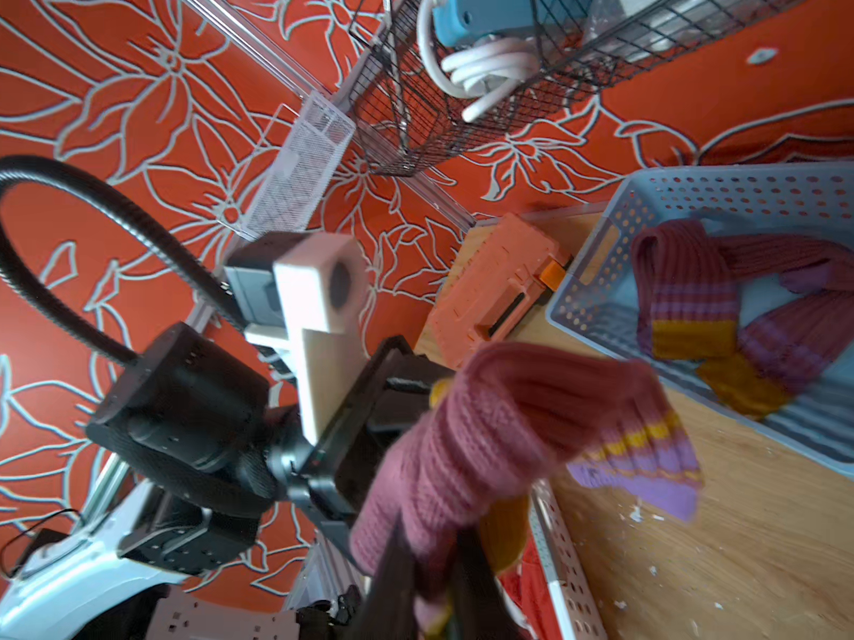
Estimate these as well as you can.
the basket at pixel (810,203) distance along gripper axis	28 centimeters
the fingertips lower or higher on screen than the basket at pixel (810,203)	lower
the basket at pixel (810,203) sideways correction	34 centimeters right
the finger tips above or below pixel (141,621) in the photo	above
